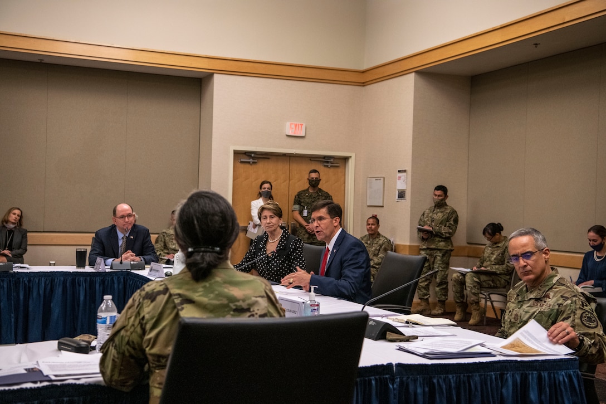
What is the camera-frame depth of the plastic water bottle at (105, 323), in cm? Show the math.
Opposite edges: (110, 295), (98, 351)
Physical size across the view ~ 21.2 cm
Size in pixels = sqrt((110 - 98)**2 + (351 - 295)**2) = 57 px
Focal length ~ 620 px
Distance = focal length * physical size / size in pixels = 620 * 21.2 / 57 = 230.6 cm
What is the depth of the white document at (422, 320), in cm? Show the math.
Opposite edges: (389, 316), (455, 325)
Physical size across the view ~ 31.9 cm
Size in pixels = sqrt((455 - 389)**2 + (325 - 316)**2) = 67 px
Distance = focal length * physical size / size in pixels = 620 * 31.9 / 67 = 295.2 cm
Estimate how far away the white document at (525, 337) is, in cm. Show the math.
Opposite edges: (486, 347), (565, 345)
Physical size across the view ~ 30.6 cm
Size in pixels = sqrt((565 - 486)**2 + (347 - 345)**2) = 79 px
Distance = focal length * physical size / size in pixels = 620 * 30.6 / 79 = 240.2 cm
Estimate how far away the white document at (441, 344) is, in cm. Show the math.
Opposite edges: (400, 345), (481, 343)
Physical size across the view ~ 31.3 cm
Size in pixels = sqrt((481 - 400)**2 + (345 - 343)**2) = 81 px
Distance = focal length * physical size / size in pixels = 620 * 31.3 / 81 = 239.6 cm
